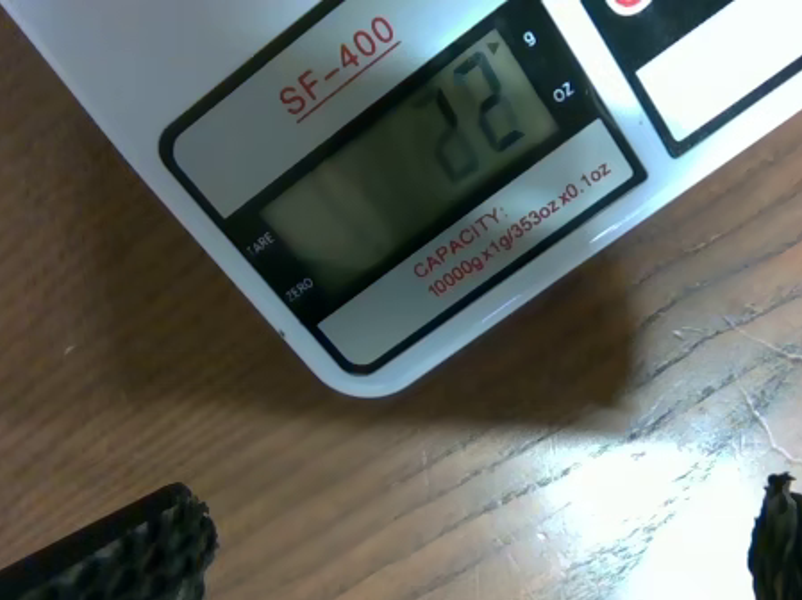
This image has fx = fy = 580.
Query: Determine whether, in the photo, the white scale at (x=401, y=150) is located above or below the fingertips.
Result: Above.
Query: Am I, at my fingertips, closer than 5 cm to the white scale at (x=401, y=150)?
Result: No.
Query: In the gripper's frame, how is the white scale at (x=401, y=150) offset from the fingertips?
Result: 1.4 cm to the left / 5.4 cm up / 3.4 cm forward.
